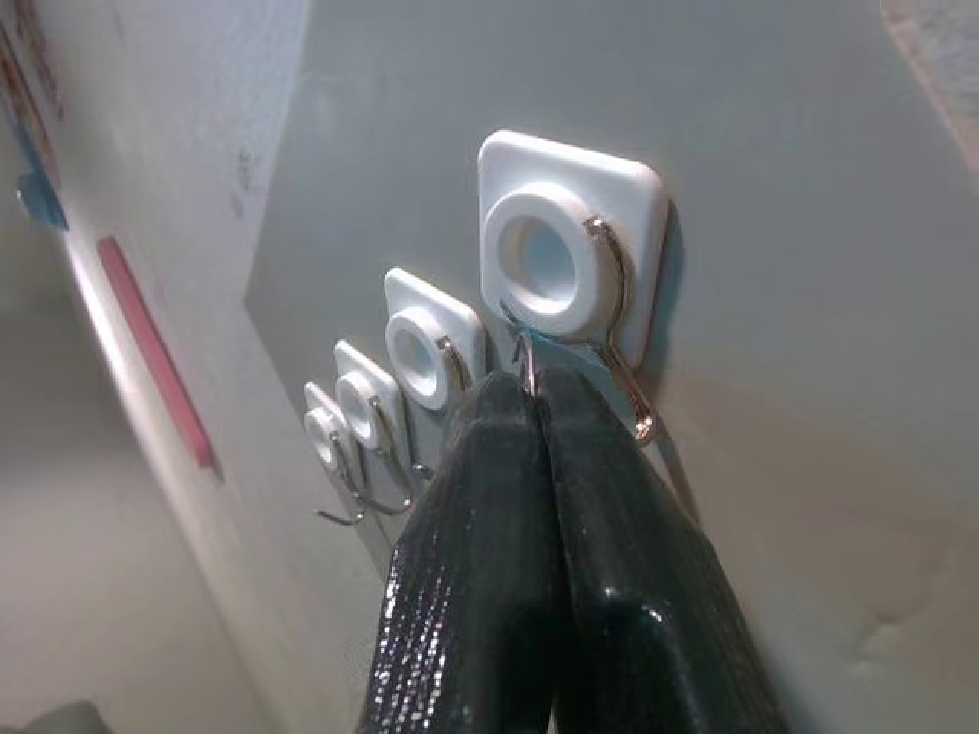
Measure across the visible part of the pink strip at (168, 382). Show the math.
Actual size: about 29.3 cm
Edge pixels: (102, 240), (208, 467)
Size in pixels = sqrt((208 - 102)^2 + (467 - 240)^2) = 251 px
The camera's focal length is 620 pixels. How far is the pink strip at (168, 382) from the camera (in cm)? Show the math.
Distance = focal length * actual size / size in pixels = 620 * 29.3 / 251 = 72.4 cm
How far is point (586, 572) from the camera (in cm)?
5.9
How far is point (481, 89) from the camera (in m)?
0.13
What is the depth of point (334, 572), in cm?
40.0
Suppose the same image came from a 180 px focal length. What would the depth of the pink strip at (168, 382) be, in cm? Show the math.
Distance = focal length * actual size / size in pixels = 180 * 29.3 / 251 = 21.0 cm
